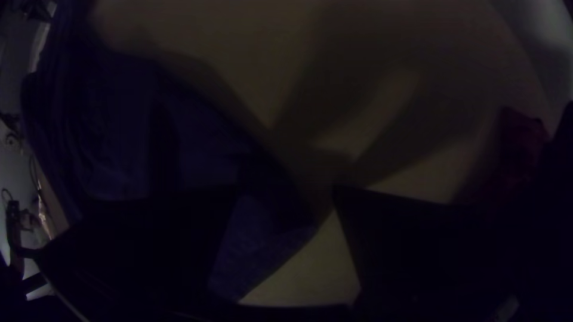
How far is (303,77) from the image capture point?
0.373 ft

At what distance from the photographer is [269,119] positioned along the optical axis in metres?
0.117

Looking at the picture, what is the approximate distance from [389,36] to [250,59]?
8.8 centimetres

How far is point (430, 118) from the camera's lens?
10.4cm

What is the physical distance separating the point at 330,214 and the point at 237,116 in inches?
3.17

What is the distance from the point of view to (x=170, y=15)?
0.408 feet

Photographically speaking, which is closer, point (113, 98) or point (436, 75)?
point (436, 75)

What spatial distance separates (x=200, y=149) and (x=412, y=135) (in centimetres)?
12.7

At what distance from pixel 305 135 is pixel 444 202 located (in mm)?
108

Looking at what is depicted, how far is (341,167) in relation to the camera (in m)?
0.113

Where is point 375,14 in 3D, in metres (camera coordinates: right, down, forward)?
(0.057, -0.078, 0.106)

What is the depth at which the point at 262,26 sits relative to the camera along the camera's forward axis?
11.5 cm

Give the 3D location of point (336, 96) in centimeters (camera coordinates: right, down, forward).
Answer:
(2.8, -2.2, 11.2)

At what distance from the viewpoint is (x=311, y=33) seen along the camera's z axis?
11.2 cm

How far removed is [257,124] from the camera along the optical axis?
0.118 metres

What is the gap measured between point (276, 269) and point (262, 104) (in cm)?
11.2

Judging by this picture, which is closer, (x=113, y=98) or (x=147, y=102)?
(x=147, y=102)

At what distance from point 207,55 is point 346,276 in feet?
0.585

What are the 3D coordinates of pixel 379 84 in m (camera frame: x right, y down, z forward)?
(0.054, -0.030, 0.108)

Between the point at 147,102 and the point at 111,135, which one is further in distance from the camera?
the point at 111,135

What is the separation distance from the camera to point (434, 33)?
3.94 inches
